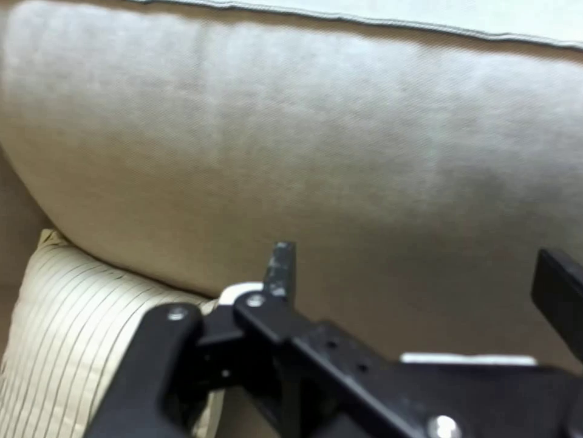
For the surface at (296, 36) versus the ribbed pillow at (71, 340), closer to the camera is the surface at (296, 36).
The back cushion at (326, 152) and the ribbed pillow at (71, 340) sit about 31.2 cm from each other.
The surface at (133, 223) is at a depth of 41.1 cm.
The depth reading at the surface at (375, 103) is 27.9 cm.
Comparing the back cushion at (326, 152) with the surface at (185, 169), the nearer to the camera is the back cushion at (326, 152).
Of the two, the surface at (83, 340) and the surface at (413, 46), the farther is the surface at (83, 340).
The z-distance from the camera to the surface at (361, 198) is 30.6 cm.
